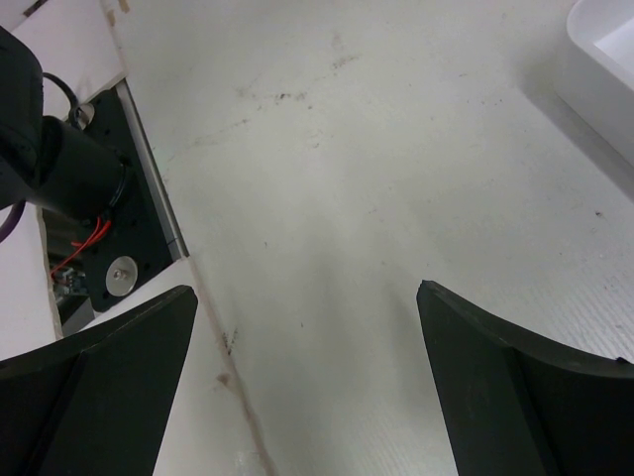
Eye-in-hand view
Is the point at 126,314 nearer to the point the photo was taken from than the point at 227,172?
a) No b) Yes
b) Yes
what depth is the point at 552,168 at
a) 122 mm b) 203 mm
b) 203 mm
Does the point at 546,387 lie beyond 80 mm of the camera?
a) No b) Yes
a) No
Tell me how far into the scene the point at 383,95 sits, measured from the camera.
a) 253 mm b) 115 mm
a) 253 mm
